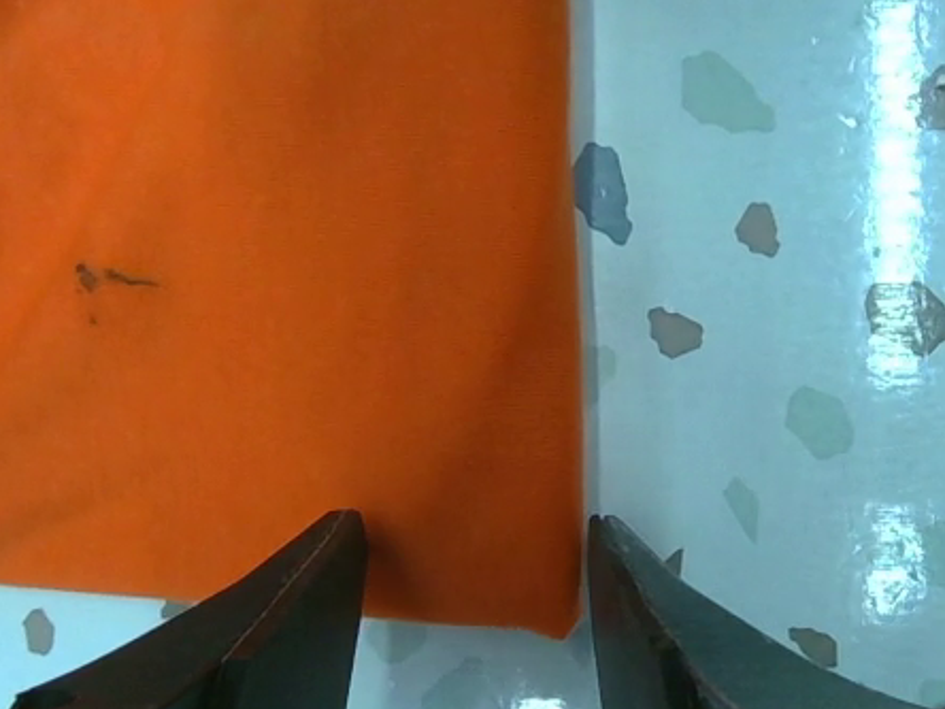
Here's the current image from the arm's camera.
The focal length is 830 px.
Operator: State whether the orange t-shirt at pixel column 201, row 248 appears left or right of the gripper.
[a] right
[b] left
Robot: b
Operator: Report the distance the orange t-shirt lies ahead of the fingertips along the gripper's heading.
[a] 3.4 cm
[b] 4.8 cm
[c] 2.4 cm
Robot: b
